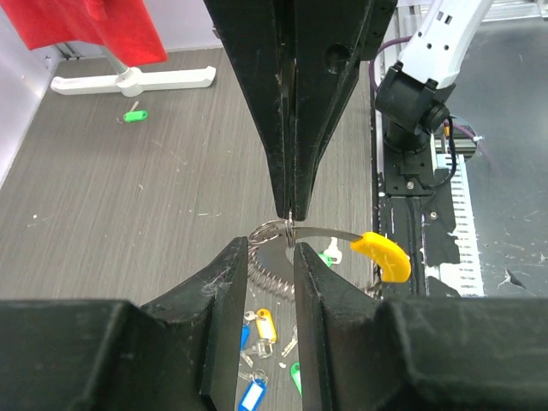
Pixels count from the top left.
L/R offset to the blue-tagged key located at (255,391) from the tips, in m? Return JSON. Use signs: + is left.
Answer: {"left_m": 0.021}
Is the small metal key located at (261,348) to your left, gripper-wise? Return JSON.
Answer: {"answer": true}
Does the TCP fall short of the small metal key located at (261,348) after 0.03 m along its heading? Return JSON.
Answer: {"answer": true}
